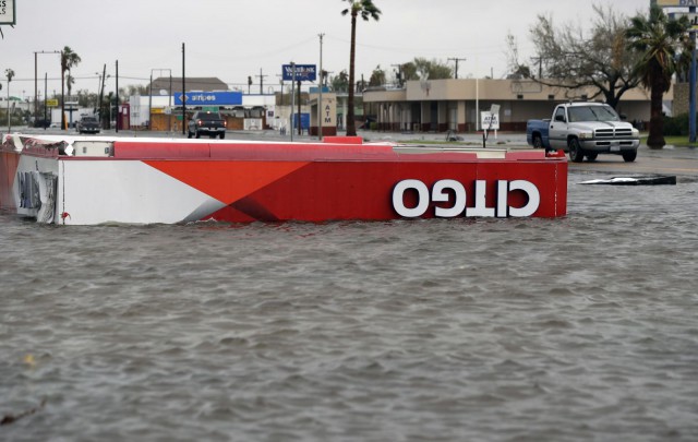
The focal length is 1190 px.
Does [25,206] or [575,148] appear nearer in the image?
[25,206]

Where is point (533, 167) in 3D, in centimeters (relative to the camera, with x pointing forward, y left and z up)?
(1672, -260, 75)

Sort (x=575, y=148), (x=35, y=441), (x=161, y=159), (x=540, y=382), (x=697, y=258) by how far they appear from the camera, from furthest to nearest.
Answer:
1. (x=575, y=148)
2. (x=161, y=159)
3. (x=697, y=258)
4. (x=540, y=382)
5. (x=35, y=441)

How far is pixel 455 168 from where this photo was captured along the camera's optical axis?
1642 cm

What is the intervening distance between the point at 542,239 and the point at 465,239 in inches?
38.8

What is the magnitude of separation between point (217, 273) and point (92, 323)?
2.77 meters

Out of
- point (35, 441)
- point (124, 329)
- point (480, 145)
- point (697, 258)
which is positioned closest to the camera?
point (35, 441)

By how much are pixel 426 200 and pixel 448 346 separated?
8440mm

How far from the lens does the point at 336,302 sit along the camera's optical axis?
10000 millimetres

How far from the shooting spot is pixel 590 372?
744 cm

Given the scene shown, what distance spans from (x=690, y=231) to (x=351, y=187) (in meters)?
4.62

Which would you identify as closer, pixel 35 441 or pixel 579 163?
pixel 35 441

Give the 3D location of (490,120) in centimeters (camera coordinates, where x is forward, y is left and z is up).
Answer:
(4859, -577, 410)

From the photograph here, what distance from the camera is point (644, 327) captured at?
892cm

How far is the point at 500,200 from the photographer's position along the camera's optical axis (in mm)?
16781

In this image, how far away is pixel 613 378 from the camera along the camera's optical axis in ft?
24.0

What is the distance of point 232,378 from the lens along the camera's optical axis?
7.25m

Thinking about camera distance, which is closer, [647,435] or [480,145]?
[647,435]

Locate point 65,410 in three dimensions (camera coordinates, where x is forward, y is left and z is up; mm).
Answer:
(6523, 1552, -1041)

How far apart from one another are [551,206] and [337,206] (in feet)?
10.4

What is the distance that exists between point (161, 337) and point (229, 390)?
1.65 meters

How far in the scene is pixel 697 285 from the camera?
11102mm

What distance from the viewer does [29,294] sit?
10531mm
